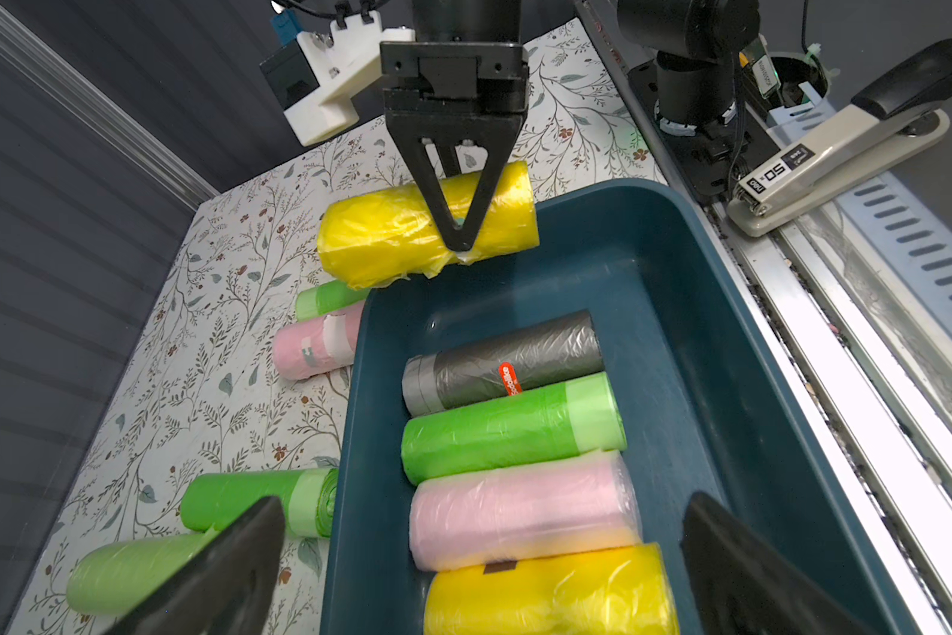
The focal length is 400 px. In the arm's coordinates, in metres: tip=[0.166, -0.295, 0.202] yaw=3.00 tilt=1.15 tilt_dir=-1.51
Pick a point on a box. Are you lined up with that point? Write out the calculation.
Box: at (745, 395)
Where the gripper would land if lowered vertically: (597, 561)
Gap right in the image ≈ 0.089 m
Gap up in the image ≈ 0.068 m
Image right, in the arm's axes = (cos(yaw), sin(yaw)) = (cos(3.00), sin(3.00)) = (-0.990, 0.141)
Image up, in the arm's axes = (-sin(yaw), cos(yaw)) = (-0.141, -0.990)
Move = gap right * image right + gap up * image up = 0.089 * (-0.990, 0.141) + 0.068 * (-0.141, -0.990) = (-0.098, -0.055) m
Target = tip + move = (0.166, -0.295) + (-0.098, -0.055) = (0.068, -0.350) m
Distance to move = sqrt((-0.098)^2 + (-0.055)^2) = 0.112 m
Lined up (within 0.02 m)? 0.112 >= 0.02, so no
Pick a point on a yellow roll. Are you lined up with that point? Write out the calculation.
Yellow roll: at (378, 232)
Where the gripper would land if lowered vertically: (597, 561)
Gap right in the image ≈ -0.082 m
Gap up in the image ≈ 0.149 m
Image right, in the arm's axes = (cos(yaw), sin(yaw)) = (cos(3.00), sin(3.00)) = (-0.990, 0.141)
Image up, in the arm's axes = (-sin(yaw), cos(yaw)) = (-0.141, -0.990)
Move = gap right * image right + gap up * image up = -0.082 * (-0.990, 0.141) + 0.149 * (-0.141, -0.990) = (0.060, -0.159) m
Target = tip + move = (0.166, -0.295) + (0.060, -0.159) = (0.226, -0.454) m
Distance to move = sqrt(0.060^2 + (-0.159)^2) = 0.170 m
Lined up (within 0.02 m)? 0.170 >= 0.02, so no
